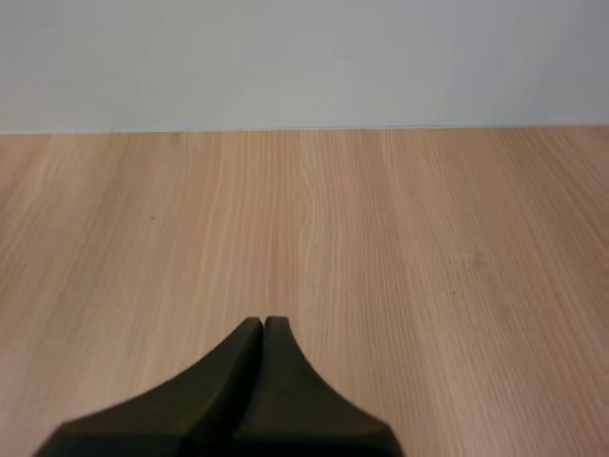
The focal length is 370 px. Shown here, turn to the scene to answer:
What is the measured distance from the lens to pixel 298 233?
31.3 centimetres

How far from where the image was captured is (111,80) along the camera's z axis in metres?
0.34

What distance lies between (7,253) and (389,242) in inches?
12.44

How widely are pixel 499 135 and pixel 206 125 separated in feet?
1.02

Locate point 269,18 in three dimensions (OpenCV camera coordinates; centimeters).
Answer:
(-3.0, -17.6, 30.1)

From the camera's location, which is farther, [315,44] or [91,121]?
[91,121]

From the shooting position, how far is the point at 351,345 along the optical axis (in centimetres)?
25.4

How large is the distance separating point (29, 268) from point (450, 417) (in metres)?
0.33

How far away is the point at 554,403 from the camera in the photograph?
0.23 m

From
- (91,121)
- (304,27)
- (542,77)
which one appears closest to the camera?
(304,27)

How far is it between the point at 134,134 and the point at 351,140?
0.23 m

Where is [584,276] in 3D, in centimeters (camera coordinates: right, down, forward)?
(21.8, 3.5, 28.6)

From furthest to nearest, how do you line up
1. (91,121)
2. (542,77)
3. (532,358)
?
(91,121) → (542,77) → (532,358)

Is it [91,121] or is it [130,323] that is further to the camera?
[91,121]

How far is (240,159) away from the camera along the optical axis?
1.211 feet

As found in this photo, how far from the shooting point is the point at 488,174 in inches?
13.98

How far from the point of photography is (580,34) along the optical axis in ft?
1.04

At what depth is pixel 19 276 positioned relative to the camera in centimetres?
28.8

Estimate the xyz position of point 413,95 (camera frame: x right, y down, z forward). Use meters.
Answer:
(0.105, -0.135, 0.363)

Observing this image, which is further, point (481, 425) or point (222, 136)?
point (222, 136)

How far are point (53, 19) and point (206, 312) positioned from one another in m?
0.27

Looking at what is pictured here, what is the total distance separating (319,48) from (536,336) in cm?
28.7

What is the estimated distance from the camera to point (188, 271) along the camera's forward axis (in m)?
0.29
